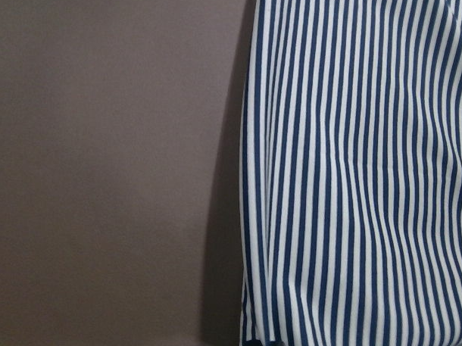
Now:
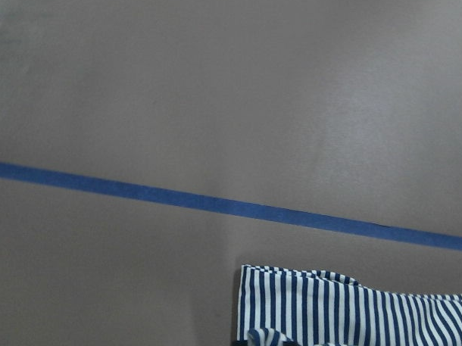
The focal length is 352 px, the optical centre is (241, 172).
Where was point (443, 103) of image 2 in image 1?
out of view
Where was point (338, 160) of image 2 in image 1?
out of view
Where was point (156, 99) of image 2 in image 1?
out of view
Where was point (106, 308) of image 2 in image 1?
out of view
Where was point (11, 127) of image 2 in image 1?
out of view
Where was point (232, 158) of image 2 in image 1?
out of view
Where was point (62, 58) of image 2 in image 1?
out of view
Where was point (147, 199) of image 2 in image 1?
out of view
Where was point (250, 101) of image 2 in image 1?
out of view
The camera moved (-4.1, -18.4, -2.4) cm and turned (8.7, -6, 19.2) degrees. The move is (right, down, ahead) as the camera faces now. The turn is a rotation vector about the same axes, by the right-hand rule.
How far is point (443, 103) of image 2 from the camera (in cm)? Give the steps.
In image 1: out of view, so can't triangulate
Depth ≈ 30.6 cm
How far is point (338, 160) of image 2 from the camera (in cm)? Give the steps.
In image 1: out of view, so can't triangulate
Depth ≈ 28.0 cm
